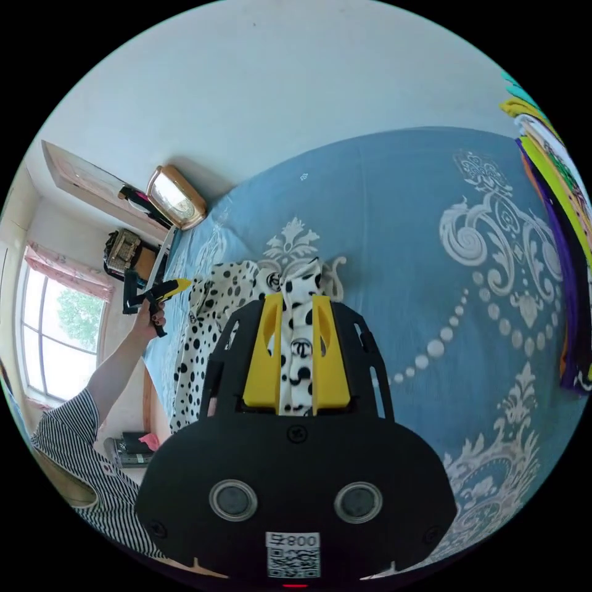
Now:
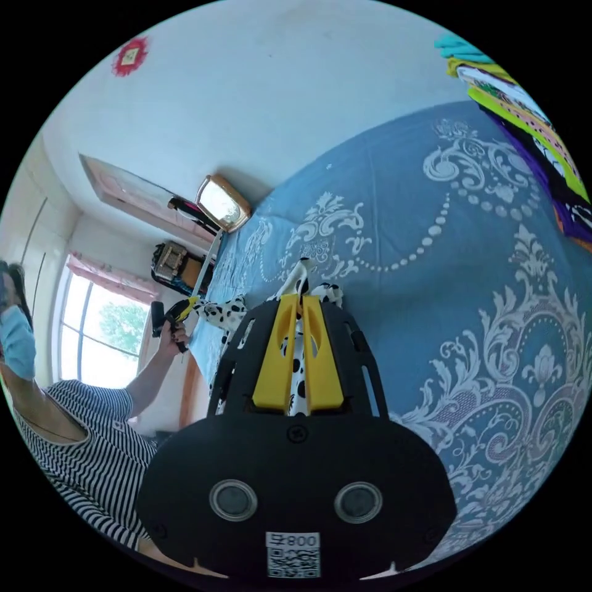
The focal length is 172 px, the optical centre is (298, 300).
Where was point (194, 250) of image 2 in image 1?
[148, 238]
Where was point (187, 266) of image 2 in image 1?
[140, 257]
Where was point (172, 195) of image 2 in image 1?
[123, 184]
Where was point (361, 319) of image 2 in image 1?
hidden
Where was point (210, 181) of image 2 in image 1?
[161, 174]
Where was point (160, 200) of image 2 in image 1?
[112, 188]
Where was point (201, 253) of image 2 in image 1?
[156, 243]
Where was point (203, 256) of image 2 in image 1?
[158, 246]
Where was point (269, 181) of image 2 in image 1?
[230, 176]
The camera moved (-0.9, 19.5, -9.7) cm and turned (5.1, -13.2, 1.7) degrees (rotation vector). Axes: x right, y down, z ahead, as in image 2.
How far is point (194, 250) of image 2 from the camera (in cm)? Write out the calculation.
In image 1: (148, 238)
Lens distortion: too large to triangulate
Estimated depth ≈ 262.7 cm
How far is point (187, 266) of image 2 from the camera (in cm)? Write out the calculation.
In image 1: (140, 257)
Lens distortion: too large to triangulate
Estimated depth ≈ 274.6 cm
